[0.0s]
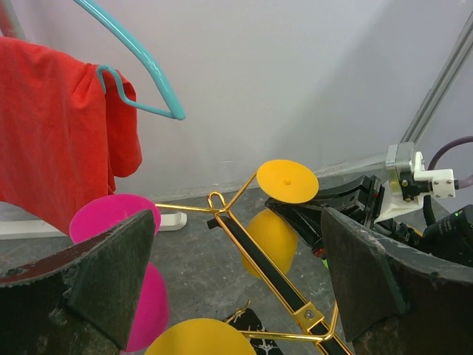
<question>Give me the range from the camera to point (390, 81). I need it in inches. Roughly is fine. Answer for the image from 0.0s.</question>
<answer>28 in</answer>
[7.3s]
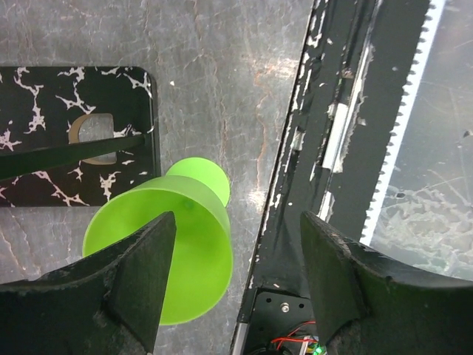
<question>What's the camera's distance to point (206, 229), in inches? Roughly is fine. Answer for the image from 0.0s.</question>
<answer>25 in</answer>
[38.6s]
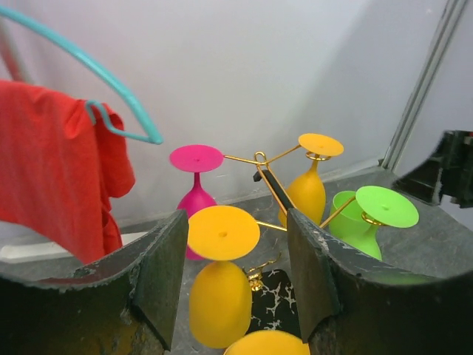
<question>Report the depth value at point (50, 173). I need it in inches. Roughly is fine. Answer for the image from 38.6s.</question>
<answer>12 in</answer>
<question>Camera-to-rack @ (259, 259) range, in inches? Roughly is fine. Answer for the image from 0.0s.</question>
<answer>10 in</answer>
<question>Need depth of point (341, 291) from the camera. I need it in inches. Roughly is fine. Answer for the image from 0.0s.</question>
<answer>5 in</answer>
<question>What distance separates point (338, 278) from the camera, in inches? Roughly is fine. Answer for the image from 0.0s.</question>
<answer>5 in</answer>
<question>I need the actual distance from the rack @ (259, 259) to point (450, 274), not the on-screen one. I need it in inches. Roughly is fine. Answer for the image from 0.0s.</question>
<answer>8 in</answer>
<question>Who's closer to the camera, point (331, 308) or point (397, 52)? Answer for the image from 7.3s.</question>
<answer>Point (331, 308)</answer>
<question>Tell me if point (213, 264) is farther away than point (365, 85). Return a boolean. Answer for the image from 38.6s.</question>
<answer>False</answer>
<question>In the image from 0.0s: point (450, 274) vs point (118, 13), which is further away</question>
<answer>Point (118, 13)</answer>
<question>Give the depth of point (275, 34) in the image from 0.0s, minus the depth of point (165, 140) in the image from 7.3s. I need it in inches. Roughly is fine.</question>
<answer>8 in</answer>
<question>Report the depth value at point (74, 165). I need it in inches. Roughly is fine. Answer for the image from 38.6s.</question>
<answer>11 in</answer>
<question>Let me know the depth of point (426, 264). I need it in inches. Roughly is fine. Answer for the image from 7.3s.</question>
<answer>14 in</answer>
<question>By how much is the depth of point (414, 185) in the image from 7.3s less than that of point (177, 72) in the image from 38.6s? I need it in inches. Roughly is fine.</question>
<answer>8 in</answer>
